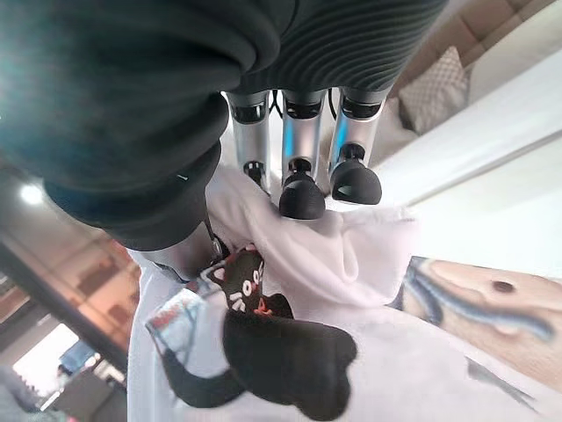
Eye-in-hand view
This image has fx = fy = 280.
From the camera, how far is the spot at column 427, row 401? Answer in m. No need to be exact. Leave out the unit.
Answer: 0.09
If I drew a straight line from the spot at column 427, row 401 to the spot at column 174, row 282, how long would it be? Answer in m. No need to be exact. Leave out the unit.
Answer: 0.09
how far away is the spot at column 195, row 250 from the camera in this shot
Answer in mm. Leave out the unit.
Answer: 92
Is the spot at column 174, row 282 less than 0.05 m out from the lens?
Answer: no
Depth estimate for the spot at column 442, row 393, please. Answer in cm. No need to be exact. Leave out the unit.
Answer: 9
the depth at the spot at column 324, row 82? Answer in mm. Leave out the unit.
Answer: 89
